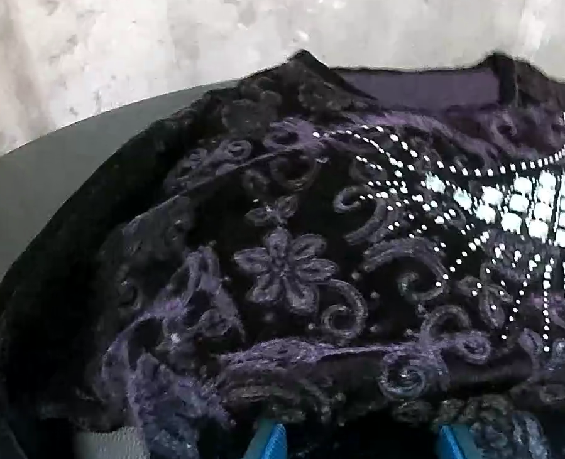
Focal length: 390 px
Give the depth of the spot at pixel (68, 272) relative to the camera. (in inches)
6.3 inches
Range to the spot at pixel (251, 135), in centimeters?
21.9 centimeters
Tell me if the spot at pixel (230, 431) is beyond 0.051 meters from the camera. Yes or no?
yes
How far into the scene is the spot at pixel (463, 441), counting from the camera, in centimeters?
8.5 centimeters
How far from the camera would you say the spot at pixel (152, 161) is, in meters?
0.209 meters
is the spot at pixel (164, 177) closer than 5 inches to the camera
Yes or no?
no
